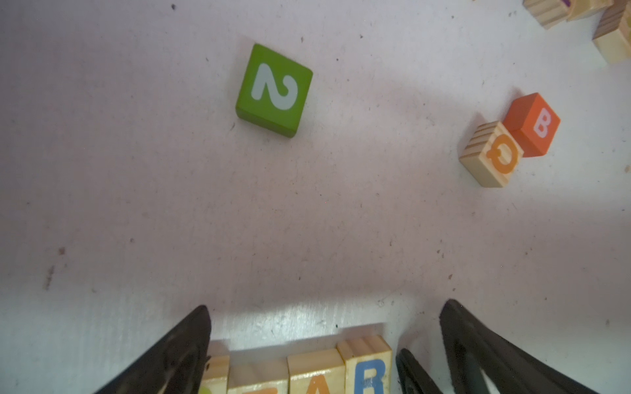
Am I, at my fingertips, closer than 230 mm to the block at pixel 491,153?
yep
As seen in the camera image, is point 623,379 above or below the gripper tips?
below
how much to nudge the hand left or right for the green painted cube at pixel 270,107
left 21 mm
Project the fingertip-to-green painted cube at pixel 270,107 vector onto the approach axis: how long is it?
45 mm
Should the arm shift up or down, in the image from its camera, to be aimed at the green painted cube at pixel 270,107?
up
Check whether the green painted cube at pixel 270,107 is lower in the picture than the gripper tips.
nope
